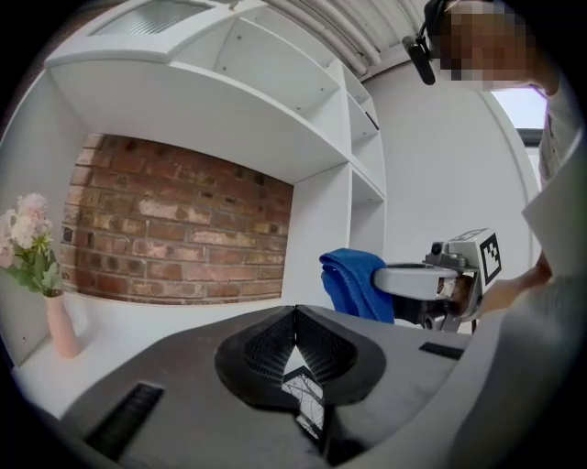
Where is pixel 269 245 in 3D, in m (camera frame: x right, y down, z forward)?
(-0.098, 0.044, 0.530)

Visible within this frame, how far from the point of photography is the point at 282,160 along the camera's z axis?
1.152ft

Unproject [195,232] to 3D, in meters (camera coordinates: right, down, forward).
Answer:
(-0.303, -0.007, 0.374)

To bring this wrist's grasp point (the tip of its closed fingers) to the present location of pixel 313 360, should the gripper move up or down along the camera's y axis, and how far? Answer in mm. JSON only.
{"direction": "down", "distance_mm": 35}

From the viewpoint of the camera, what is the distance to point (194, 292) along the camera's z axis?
0.365 m

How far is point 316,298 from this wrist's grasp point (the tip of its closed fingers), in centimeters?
25.6

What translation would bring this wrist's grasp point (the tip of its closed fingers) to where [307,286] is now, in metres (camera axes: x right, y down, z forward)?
(0.029, 0.090, 0.259)

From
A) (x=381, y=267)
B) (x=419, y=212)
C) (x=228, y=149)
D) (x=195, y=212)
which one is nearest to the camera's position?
(x=381, y=267)

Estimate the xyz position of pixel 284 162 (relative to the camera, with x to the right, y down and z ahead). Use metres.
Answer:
(-0.027, -0.201, 0.360)

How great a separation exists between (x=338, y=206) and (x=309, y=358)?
1.012 feet

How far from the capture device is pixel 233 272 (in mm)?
445

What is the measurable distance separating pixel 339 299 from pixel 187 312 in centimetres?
38.4

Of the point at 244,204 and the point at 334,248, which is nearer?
the point at 334,248

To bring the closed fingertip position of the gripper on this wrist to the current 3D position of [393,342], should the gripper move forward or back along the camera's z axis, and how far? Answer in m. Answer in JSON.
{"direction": "back", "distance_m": 0.067}

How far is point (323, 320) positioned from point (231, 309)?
1.244 feet

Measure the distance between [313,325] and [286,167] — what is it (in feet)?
1.306

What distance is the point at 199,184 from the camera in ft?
1.227

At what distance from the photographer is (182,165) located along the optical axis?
13.20 inches

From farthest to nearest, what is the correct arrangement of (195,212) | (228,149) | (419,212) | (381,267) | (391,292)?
(419,212), (195,212), (228,149), (381,267), (391,292)

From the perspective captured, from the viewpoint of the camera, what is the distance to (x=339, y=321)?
0.247 ft

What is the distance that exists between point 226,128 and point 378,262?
0.364 m

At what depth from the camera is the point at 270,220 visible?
53.2cm

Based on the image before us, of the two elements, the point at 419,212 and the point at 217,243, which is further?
the point at 419,212

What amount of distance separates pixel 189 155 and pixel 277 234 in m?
0.423

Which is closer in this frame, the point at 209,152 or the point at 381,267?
the point at 381,267

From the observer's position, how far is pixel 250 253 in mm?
485

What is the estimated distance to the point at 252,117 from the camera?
8.13 inches
